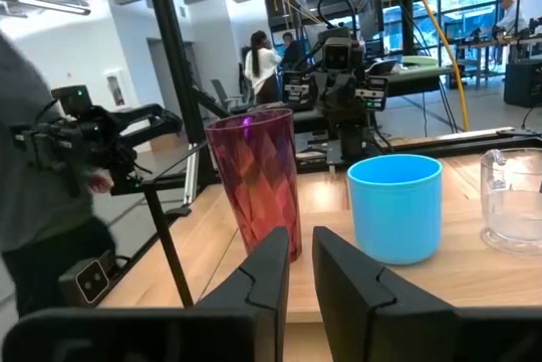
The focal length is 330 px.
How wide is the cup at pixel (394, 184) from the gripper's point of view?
Roughly 80 millimeters

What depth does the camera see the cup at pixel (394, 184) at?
Roughly 279 millimeters

